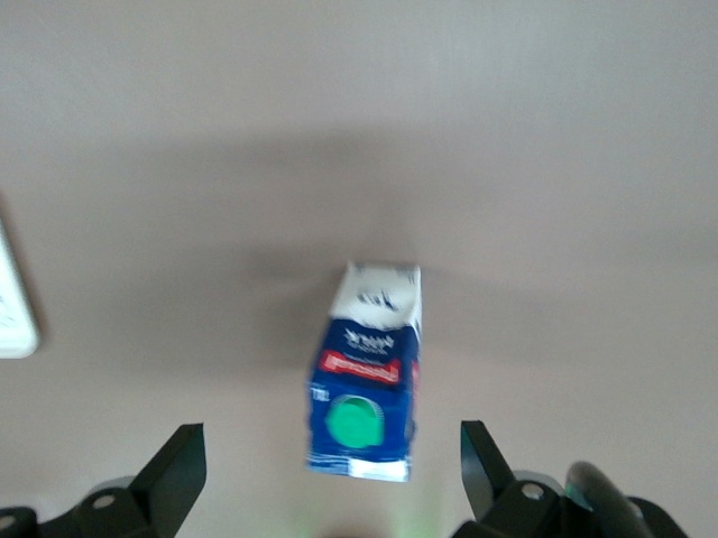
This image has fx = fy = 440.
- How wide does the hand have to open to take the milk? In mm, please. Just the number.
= 78
